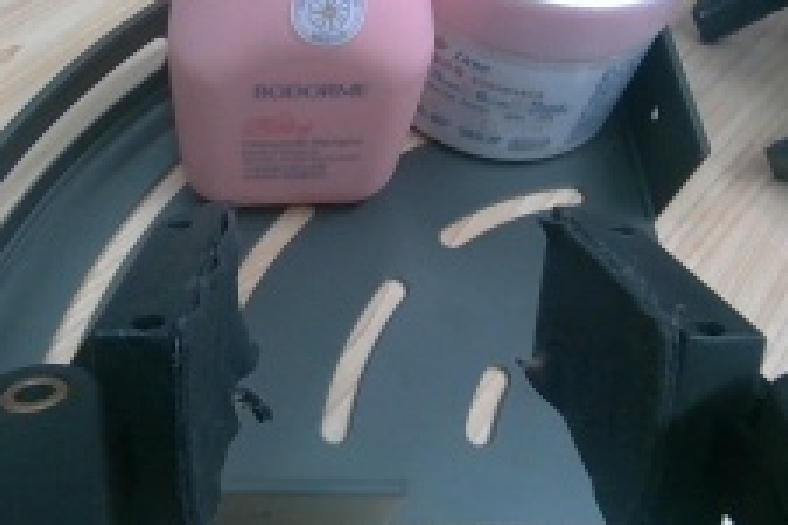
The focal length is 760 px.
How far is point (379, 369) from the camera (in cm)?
22.3
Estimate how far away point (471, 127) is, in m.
0.254
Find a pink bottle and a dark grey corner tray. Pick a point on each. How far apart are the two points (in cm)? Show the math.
Pink bottle: at (299, 33), depth ≈ 17.9 cm
Dark grey corner tray: at (313, 484), depth ≈ 16.7 cm
Offset across the image ≈ 10.3 cm
Depth offset = 17.9 - 16.7 = 1.2 cm
Distance = √(offset across the image² + depth offset²) = √(10.3² + 1.2²) = 10.4 cm
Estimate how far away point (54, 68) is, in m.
0.274
